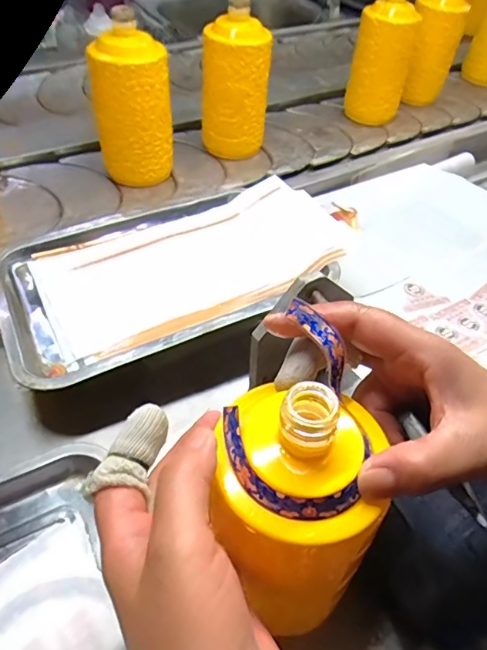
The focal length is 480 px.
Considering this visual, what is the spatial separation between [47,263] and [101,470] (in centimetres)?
31.7

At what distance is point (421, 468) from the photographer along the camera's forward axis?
20.5 cm

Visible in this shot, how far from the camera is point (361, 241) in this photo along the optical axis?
0.63 m

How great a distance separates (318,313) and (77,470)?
237mm

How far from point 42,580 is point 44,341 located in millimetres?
186

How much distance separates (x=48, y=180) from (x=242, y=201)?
0.27 meters

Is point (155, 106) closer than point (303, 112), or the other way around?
point (155, 106)

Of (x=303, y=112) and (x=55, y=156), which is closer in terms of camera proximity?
(x=55, y=156)

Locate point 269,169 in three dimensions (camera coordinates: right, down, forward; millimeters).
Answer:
(36, -218, 675)

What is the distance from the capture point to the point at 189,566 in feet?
0.56

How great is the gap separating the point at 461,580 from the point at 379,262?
41.7cm

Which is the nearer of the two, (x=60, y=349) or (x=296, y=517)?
(x=296, y=517)

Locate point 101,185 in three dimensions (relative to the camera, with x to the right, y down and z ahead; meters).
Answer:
(-0.186, -0.182, 0.634)

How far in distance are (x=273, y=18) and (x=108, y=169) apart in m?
1.01

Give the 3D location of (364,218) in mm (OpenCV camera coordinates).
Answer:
(159, -139, 631)

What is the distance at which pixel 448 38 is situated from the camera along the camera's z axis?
0.76 meters

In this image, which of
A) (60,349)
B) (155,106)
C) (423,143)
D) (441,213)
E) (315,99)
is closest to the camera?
(60,349)

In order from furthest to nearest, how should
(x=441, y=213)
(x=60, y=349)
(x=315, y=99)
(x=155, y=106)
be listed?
(x=315, y=99) → (x=441, y=213) → (x=155, y=106) → (x=60, y=349)

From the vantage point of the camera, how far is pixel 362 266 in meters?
0.63

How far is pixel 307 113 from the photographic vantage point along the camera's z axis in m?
0.79

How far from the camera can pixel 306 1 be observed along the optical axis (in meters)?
1.21

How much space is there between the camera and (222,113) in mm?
637

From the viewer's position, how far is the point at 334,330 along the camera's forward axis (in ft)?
0.78
